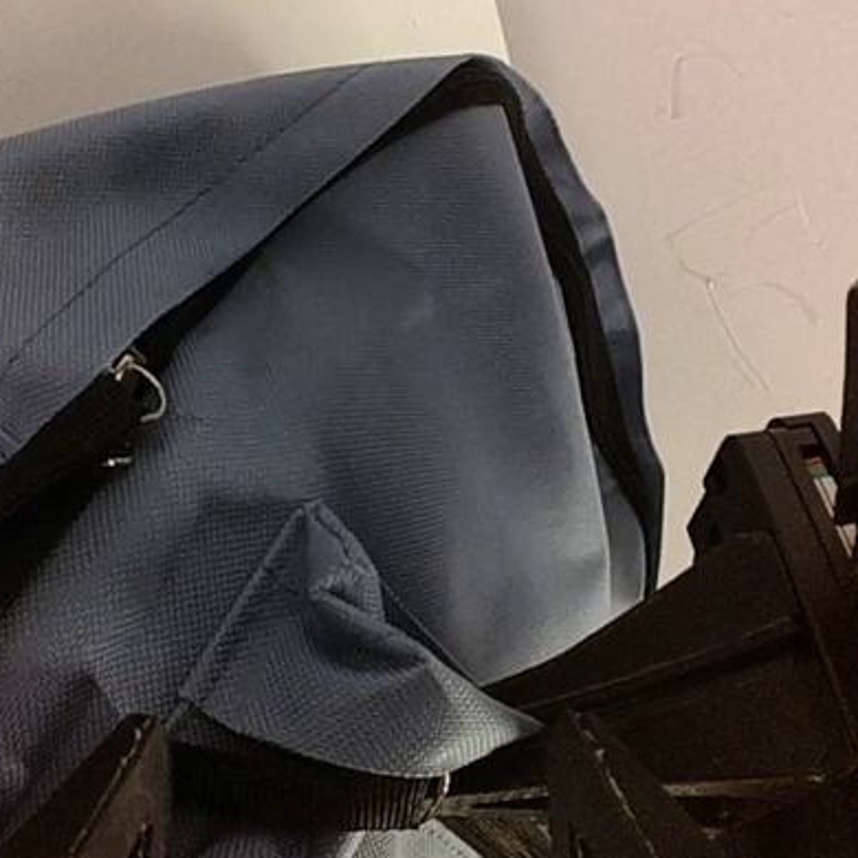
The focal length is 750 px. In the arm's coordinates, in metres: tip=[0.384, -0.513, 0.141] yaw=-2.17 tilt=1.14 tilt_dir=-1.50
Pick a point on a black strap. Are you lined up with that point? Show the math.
Black strap: pixel (304, 788)
Going straight down, the gripper lands at: (336, 738)
Offset right in the picture ≈ -0.004 m
Offset up in the picture ≈ -0.007 m
Picture right, in the arm's axes = (cos(yaw), sin(yaw)) = (cos(-2.17), sin(-2.17)) = (-0.564, -0.826)
Picture up, in the arm's axes = (-sin(yaw), cos(yaw)) = (0.826, -0.564)
Move = offset right × picture right + offset up × picture up = -0.004 × (-0.564, -0.826) + (-0.007) × (0.826, -0.564) = (-0.004, 0.007) m
New position = tip + move = (0.384, -0.513) + (-0.004, 0.007) = (0.380, -0.506) m
Distance to move = √((-0.004)² + 0.007²) = 0.008 m
Lined up (within 0.02 m)? 0.008 < 0.02, so yes
